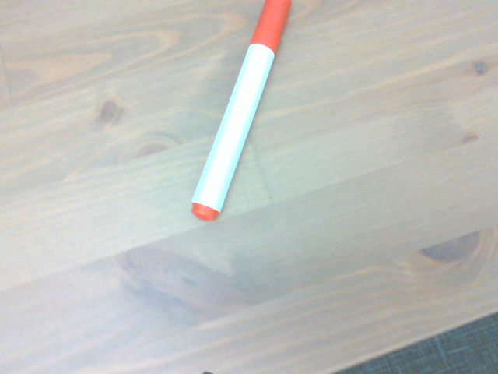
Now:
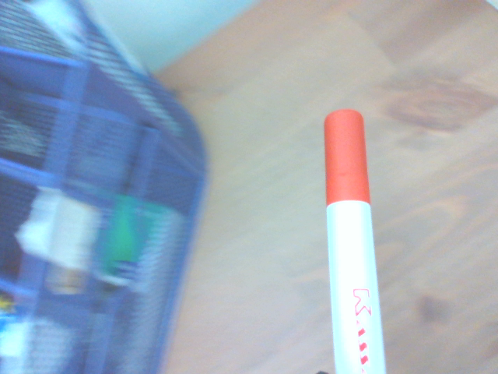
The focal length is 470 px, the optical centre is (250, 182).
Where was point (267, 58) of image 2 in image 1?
out of view
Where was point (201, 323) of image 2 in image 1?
out of view
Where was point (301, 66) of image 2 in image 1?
out of view
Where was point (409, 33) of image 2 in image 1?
out of view
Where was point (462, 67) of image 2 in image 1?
out of view
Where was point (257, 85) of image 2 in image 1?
out of view
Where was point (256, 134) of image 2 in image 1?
out of view
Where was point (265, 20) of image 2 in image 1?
out of view
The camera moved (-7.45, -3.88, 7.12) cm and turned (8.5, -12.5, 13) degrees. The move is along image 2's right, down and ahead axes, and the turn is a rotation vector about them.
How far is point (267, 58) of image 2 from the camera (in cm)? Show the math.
Same point in image 1: out of view, so can't triangulate
Depth by eye ≈ 25.1 cm
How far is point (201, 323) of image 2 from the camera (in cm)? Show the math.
Same point in image 1: out of view, so can't triangulate
Depth by eye ≈ 22.4 cm
